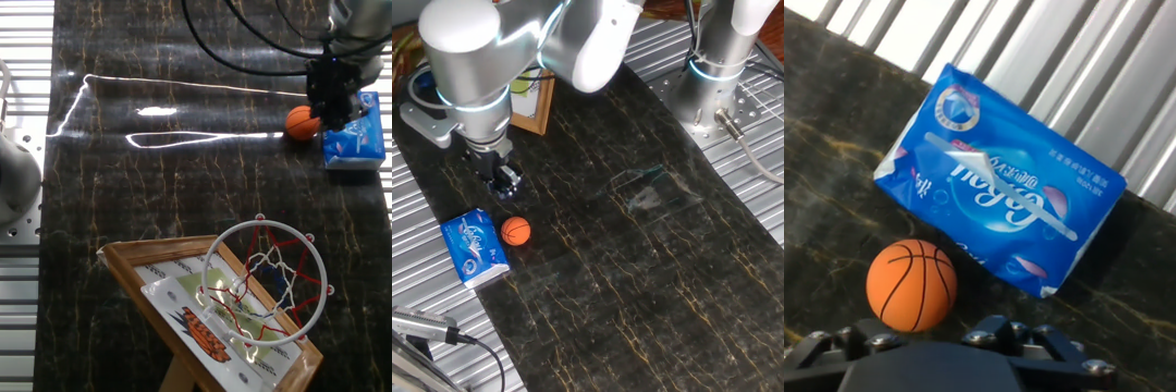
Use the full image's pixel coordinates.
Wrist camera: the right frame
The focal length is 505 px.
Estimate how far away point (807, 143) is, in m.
0.37
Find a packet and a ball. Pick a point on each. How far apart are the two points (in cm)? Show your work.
Packet: at (1001, 195), depth ~ 31.0 cm
Ball: at (912, 284), depth ~ 31.2 cm
Offset across the image ~ 7.8 cm
Depth offset = 31.2 - 31.0 = 0.2 cm
Total distance = sqrt(offset across the image**2 + depth offset**2) = sqrt(7.8**2 + 0.2**2) = 7.8 cm
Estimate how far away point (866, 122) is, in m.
0.37
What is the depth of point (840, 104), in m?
0.37
